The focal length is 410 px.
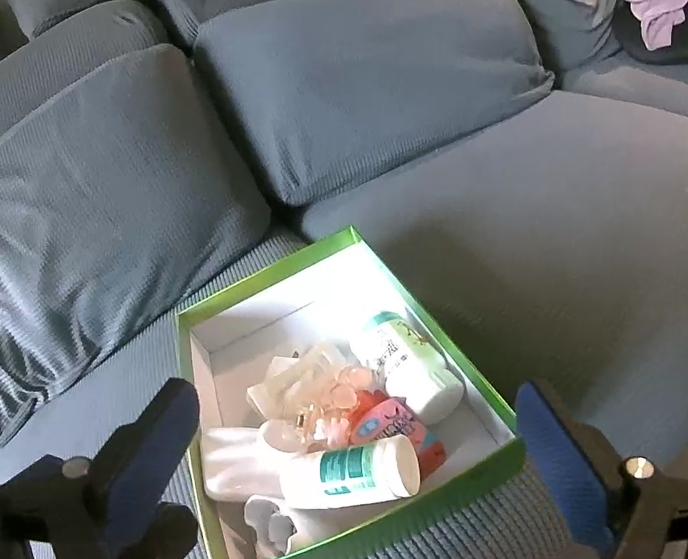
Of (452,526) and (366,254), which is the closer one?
(452,526)

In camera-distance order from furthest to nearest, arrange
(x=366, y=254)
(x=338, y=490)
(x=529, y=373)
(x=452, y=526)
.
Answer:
(x=366, y=254)
(x=529, y=373)
(x=452, y=526)
(x=338, y=490)

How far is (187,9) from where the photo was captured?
21.43 inches

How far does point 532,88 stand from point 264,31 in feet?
1.74

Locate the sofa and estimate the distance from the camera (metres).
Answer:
[559, 209], 0.437 metres

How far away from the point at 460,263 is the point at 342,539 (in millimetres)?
309

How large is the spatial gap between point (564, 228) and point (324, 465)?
1.198 feet

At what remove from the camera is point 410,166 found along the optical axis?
61.9 cm

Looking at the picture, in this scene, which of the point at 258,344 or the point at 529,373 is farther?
the point at 258,344

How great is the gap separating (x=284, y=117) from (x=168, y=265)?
26.2 centimetres

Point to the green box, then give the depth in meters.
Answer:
(483, 390), 0.238 meters

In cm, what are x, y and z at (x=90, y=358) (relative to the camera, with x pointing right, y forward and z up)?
(-36.7, 49.7, -11.6)

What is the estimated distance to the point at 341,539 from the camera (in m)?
0.20

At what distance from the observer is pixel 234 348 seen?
1.380 feet

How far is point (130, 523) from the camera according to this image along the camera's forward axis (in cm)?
6.8

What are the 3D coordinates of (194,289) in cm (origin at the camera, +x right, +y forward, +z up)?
(-20.9, 54.3, -1.5)

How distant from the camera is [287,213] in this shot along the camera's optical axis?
0.62 meters

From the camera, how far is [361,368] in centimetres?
28.8

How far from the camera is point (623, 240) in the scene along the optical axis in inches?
14.45
